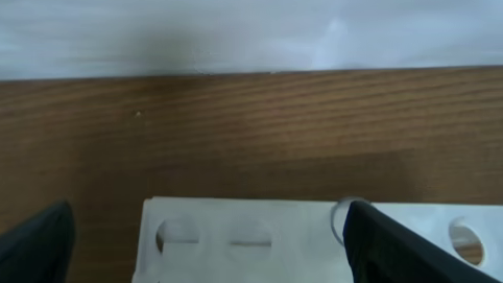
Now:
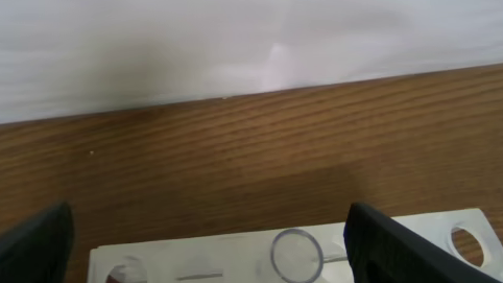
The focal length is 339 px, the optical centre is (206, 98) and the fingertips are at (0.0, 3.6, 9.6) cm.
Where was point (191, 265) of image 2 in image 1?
[242, 228]
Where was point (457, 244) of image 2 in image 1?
out of view
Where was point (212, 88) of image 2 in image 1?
[261, 61]
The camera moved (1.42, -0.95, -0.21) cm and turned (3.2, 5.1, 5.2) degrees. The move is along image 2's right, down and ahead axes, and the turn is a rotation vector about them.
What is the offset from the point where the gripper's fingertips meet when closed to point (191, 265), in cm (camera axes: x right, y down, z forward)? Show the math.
Match in image 1: (242, 228)
Lens distortion: small
Without the rotation = (242, 228) rotated by (-3.2, -5.1, -5.2) degrees = (225, 247)
Parallax in x = 225 − 191 = 34 px
Pixels from centre = 225 − 206 = 19 px
Depth = (focal length × move right − pixels from centre × move ahead) ÷ parallax = (339 × 1.42 − 19 × (-0.21)) ÷ 34 = (481.38 − (-3.99)) ÷ 34 = 485.37 ÷ 34 = 14.3 cm
Right of the camera = (x − centre x) × depth ÷ focal length = (191 − 206) × 14.3 ÷ 339 = -0.6 cm
Down from the camera = (y − centre y) × depth ÷ focal length = (265 − 98) × 14.3 ÷ 339 = 7.0 cm
Offset = (right, down, depth) − fingertips = (-0.6, 7.0, 14.3) − (0.0, 3.6, 9.6) = (-0.6, 3.4, 4.7) cm
Between the fingers? no
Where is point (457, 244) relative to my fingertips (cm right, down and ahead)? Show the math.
Match in image 1: out of view, so can't triangulate
Depth ≈ 14.9 cm
Right of the camera ≈ 11.2 cm
Down from the camera ≈ 6.5 cm
Offset = (right, down, depth) − fingertips = (11.2, 6.5, 14.9) − (0.0, 3.6, 9.6) = (11.2, 2.9, 5.3) cm
Between the fingers? no
